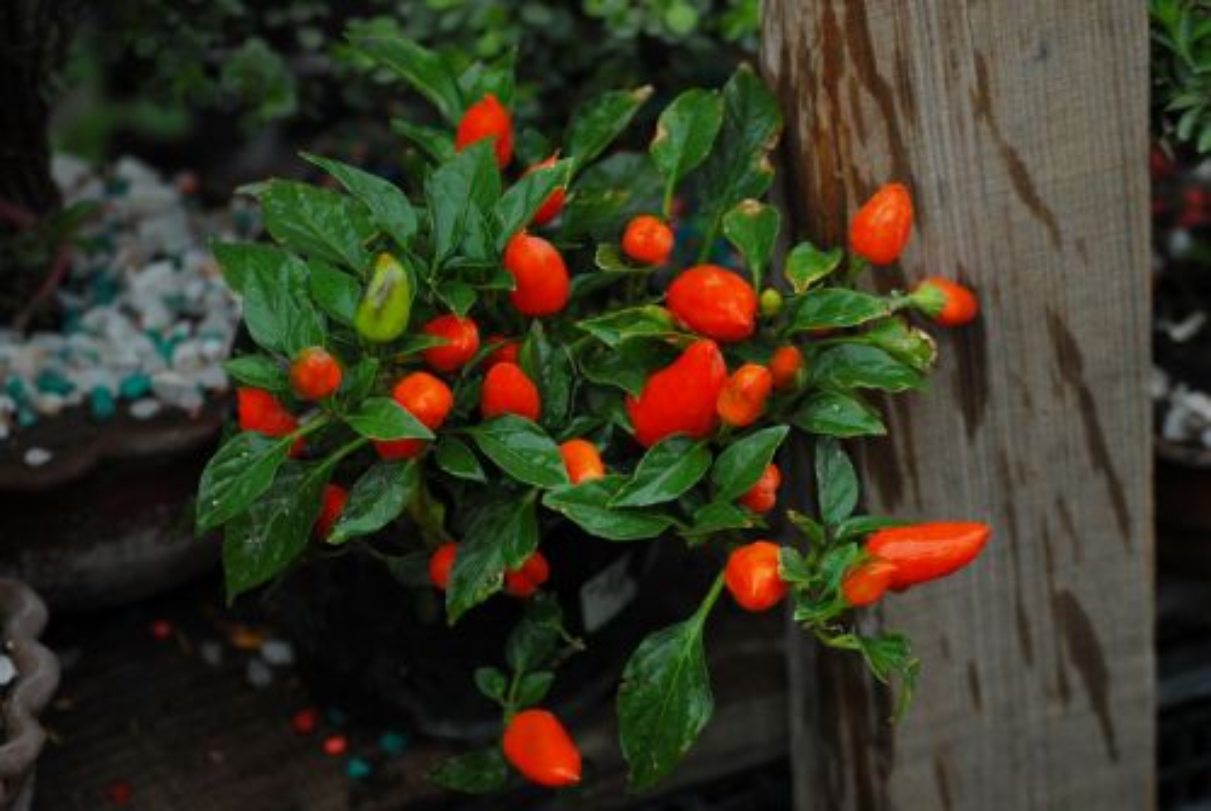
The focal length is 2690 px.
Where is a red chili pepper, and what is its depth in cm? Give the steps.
Position in the image: (928, 548)
Edges: (868, 553), (986, 538)
Apparent size = sqrt((986 - 868)**2 + (553 - 538)**2) = 119 px
Physical size ~ 3.7 cm
Distance = focal length * physical size / apparent size = 2690 * 3.7 / 119 = 83.6 cm
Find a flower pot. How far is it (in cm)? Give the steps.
Position in the image: (442, 662)
Edges: (301, 657), (698, 589)
Apparent size = sqrt((698 - 301)**2 + (657 - 589)**2) = 403 px
Physical size ~ 15.1 cm
Distance = focal length * physical size / apparent size = 2690 * 15.1 / 403 = 100.8 cm
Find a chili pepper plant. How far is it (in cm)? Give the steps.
Position in the image: (575, 388)
Edges: (248, 315), (982, 526)
Apparent size = sqrt((982 - 248)**2 + (526 - 315)**2) = 764 px
Physical size ~ 24.9 cm
Distance = focal length * physical size / apparent size = 2690 * 24.9 / 764 = 87.7 cm
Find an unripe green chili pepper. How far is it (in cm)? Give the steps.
Position in the image: (386, 301)
Edges: (376, 342), (393, 257)
Apparent size = sqrt((393 - 376)**2 + (342 - 257)**2) = 87 px
Physical size ~ 2.7 cm
Distance = focal length * physical size / apparent size = 2690 * 2.7 / 87 = 83.5 cm
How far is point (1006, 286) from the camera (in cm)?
95.0
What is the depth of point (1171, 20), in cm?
97.2
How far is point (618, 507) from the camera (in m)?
0.859
